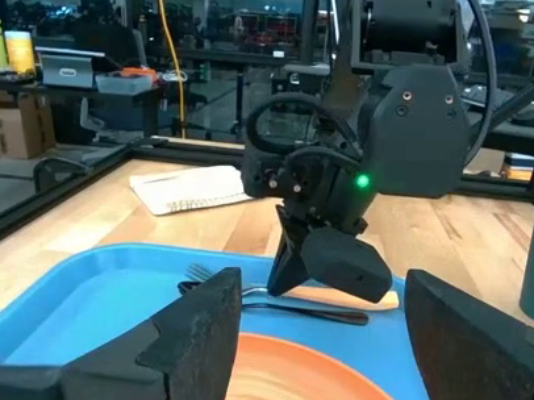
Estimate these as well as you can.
Question: wrist view, how much up or down to line the jaws with the tray @ (111,286)? [metres] No need to be exact. Answer in a sentence.
Answer: Jog 0.15 metres down.

Question: L/R offset to the tray @ (111,286) from the tips? [metres] No need to be exact. Tell me briefly.
Answer: 0.18 metres left, approximately.

Question: how far in front of the tool tip is the tray @ (111,286), along the approach
[metres] No need to be exact. Answer in a sentence.
Answer: I'd say 0.26 metres.

